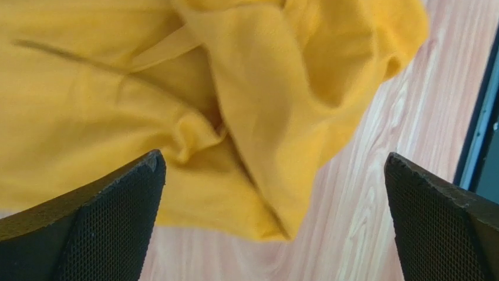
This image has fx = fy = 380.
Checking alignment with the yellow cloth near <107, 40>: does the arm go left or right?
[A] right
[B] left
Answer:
B
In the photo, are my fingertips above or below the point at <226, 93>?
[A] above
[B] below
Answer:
B
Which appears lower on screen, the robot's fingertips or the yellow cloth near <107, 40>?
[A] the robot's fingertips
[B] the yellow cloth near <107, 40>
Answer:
A
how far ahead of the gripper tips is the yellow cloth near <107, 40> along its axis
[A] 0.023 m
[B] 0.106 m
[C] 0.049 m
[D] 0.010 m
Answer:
B
